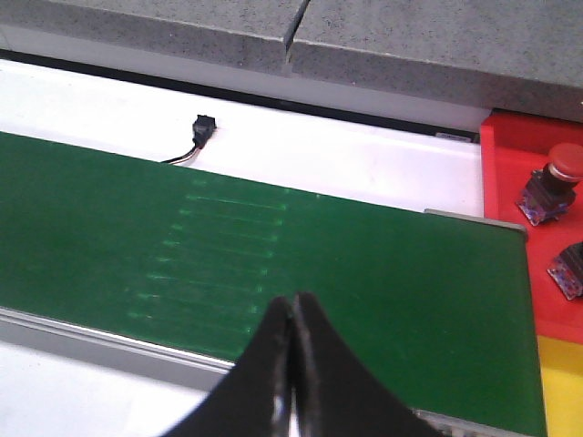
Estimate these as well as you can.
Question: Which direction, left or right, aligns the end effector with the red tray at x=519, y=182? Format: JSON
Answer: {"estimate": "right"}

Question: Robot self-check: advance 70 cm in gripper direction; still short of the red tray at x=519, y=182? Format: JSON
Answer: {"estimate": false}

